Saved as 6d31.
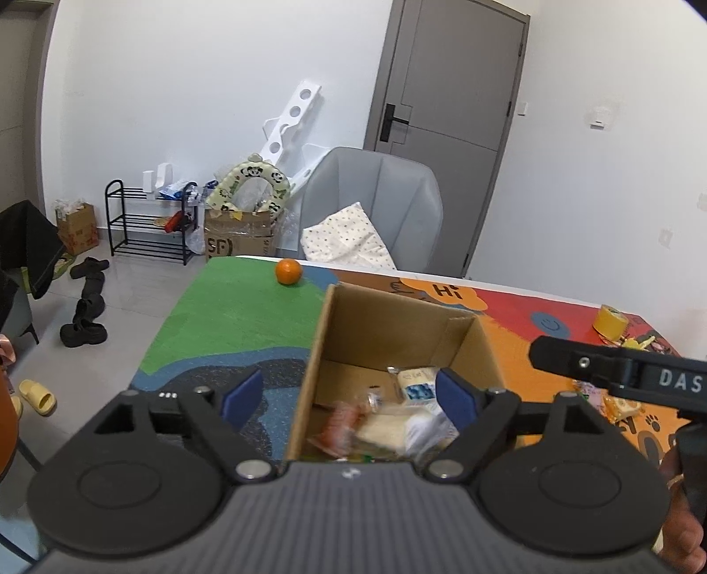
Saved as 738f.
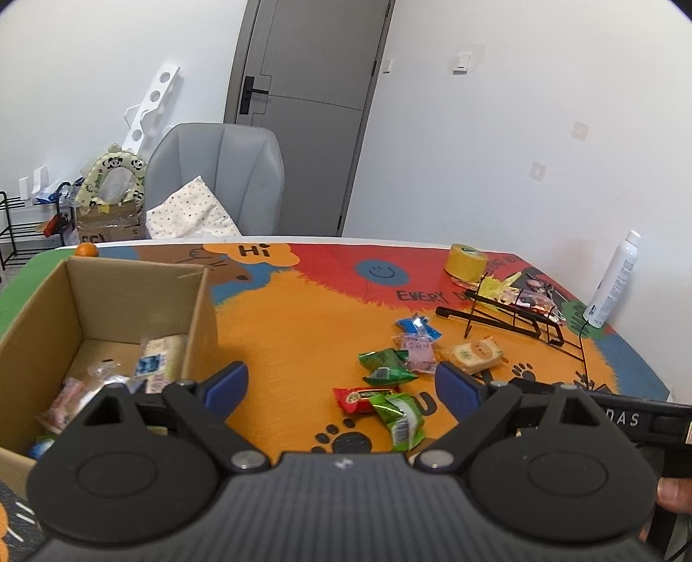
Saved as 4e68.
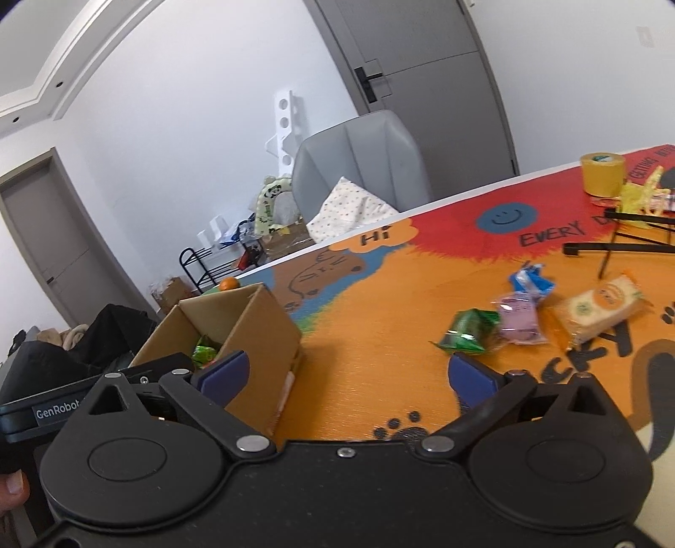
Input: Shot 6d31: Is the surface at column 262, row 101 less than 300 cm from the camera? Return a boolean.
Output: True
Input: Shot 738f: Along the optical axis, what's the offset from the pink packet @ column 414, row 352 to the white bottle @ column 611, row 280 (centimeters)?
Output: About 17.2 cm.
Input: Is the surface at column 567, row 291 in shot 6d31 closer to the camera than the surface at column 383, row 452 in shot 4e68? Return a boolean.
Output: False
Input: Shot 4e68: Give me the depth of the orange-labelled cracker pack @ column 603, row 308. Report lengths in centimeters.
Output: About 19.9 cm.
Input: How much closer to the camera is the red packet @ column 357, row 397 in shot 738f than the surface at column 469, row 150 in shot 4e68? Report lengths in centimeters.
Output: 149.1 cm.
